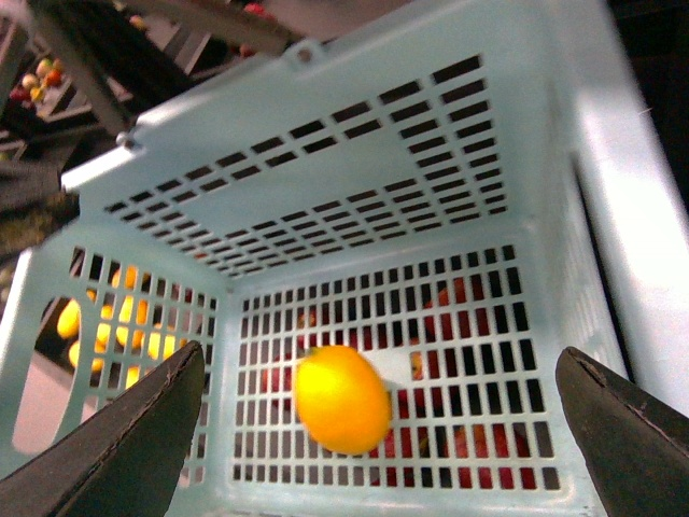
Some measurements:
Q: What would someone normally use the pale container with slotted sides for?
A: It is normally used for holding and carrying things such as fruit or shopping.
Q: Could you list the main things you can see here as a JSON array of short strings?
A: ["pale slotted plastic basket", "yellow-orange fruit", "red fruits", "more yellow fruits", "two dark gripper fingers"]
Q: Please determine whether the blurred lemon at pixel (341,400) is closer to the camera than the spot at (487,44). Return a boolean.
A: False
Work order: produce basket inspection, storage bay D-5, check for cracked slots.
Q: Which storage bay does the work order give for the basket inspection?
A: The work order gives storage bay D-5.
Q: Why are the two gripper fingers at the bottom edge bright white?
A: They aren't white; they're dark grey or black.
